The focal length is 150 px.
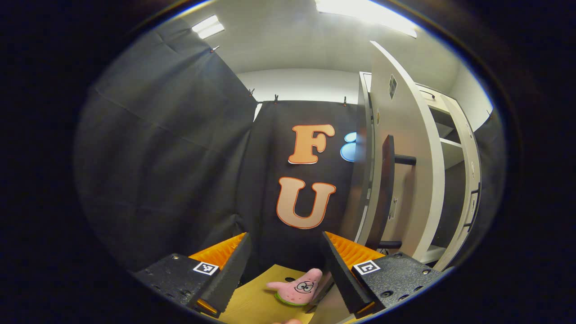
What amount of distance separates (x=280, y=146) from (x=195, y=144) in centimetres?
51.5

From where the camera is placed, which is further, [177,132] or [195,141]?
[195,141]

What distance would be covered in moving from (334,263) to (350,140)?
0.852m

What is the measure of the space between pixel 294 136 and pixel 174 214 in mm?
819

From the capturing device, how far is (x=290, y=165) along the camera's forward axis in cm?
84.0

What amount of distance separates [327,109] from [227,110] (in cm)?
67.1

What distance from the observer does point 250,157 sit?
2.752 feet

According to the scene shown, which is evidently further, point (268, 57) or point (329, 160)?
point (268, 57)

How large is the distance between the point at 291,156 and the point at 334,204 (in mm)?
405

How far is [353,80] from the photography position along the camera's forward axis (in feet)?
4.467

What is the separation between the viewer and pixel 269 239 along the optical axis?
0.754 metres

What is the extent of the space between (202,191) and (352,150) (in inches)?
32.64

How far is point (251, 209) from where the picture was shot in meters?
0.763

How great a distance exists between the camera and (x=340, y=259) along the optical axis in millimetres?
82

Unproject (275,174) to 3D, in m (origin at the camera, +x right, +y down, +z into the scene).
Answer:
(-0.069, 0.073, 0.844)

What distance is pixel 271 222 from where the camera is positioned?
775 mm

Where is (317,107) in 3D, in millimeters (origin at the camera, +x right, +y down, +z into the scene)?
(219, -461, 959)

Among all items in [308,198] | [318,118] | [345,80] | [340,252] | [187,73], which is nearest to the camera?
[340,252]

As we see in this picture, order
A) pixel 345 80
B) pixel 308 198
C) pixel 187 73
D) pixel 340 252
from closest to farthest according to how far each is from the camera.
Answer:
1. pixel 340 252
2. pixel 187 73
3. pixel 308 198
4. pixel 345 80

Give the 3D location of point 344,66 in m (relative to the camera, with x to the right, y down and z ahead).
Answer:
(0.778, -1.509, 1.432)

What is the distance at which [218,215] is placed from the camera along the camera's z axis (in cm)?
62.7

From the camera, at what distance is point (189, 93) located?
0.431 meters

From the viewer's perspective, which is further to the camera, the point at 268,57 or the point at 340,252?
the point at 268,57
